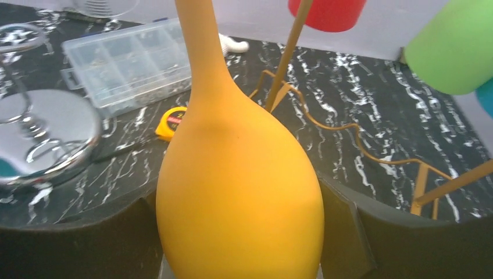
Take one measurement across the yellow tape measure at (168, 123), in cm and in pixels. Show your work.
True size ≈ 5.4 cm
Edge pixels: (161, 139), (177, 107)
Size in pixels = √((177 - 161)² + (139 - 107)²) = 36 px
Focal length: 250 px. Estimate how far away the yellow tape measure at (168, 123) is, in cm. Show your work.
Distance from the camera = focal length × true size / size in pixels = 250 × 5.4 / 36 = 37.5 cm
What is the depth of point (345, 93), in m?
0.493
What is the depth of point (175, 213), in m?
0.086
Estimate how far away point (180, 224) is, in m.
0.085
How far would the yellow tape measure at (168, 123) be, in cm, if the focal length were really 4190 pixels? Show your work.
Distance from the camera = focal length × true size / size in pixels = 4190 × 5.4 / 36 = 628.5 cm
